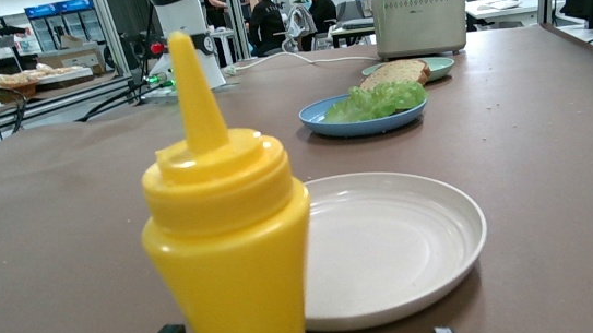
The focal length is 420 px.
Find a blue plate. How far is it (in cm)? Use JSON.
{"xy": [367, 129], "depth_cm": 56.9}
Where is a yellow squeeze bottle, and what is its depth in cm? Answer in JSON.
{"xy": [226, 227], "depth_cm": 9.9}
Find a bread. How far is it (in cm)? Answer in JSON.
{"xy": [404, 69], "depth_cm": 71.4}
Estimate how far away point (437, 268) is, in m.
0.279
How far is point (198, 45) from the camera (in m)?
1.069
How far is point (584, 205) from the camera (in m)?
0.342
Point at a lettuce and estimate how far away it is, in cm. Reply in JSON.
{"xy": [365, 105], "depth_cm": 62.3}
